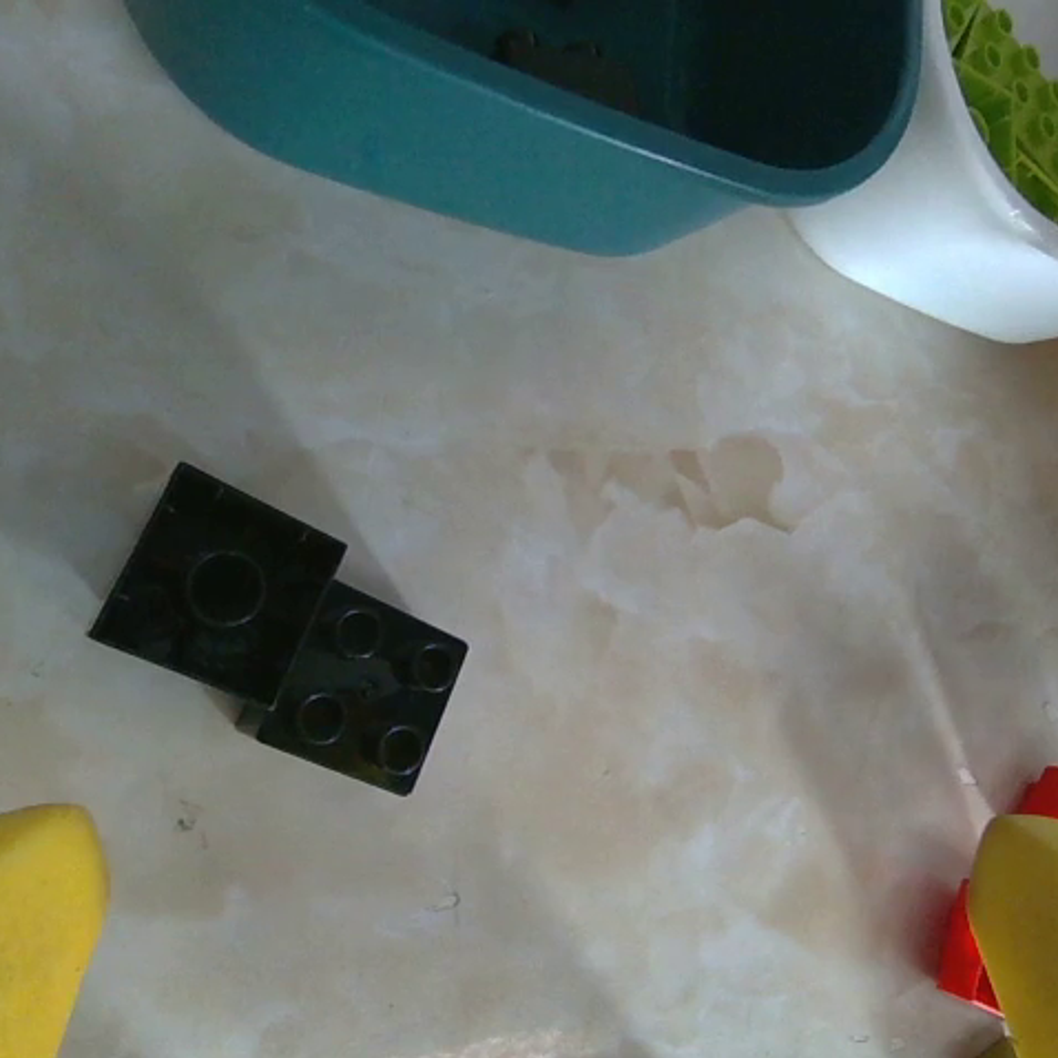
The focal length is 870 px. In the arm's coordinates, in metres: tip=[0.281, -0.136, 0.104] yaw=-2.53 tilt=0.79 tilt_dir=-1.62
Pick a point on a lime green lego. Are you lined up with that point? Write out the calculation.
Lime green lego: at (1003, 120)
Going straight down, the gripper lands at: (323, 779)
Gap right in the image ≈ 0.183 m
Gap up in the image ≈ 0.175 m
Image right, in the arm's axes = (cos(yaw), sin(yaw)) = (cos(-2.53), sin(-2.53)) = (-0.819, -0.574)
Image up, in the arm's axes = (-sin(yaw), cos(yaw)) = (0.574, -0.819)
Move = gap right × image right + gap up × image up = 0.183 × (-0.819, -0.574) + 0.175 × (0.574, -0.819) = (-0.049, -0.248) m
New position = tip + move = (0.281, -0.136) + (-0.049, -0.248) = (0.232, -0.384) m
Distance to move = √((-0.049)² + (-0.248)²) = 0.253 m
Lined up (within 0.02 m)? 0.253 ≥ 0.02, so no
